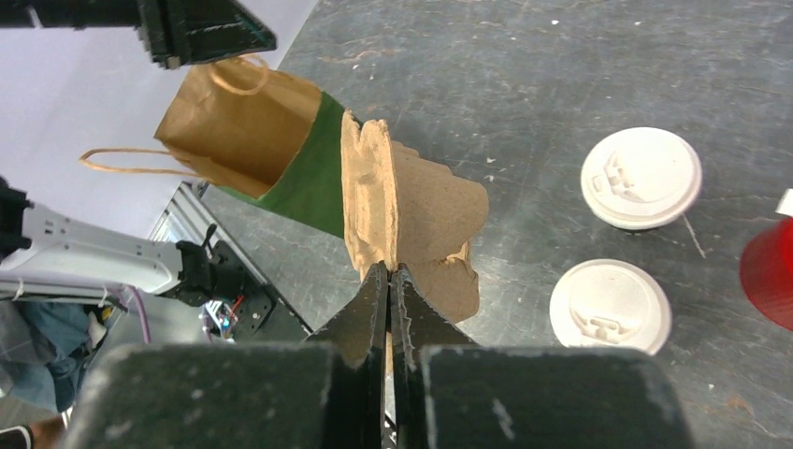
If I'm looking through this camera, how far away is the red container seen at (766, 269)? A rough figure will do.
Roughly 12 inches.
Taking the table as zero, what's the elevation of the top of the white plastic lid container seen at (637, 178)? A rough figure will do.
Roughly 5 inches.
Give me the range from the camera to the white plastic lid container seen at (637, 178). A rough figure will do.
Roughly 13 inches.
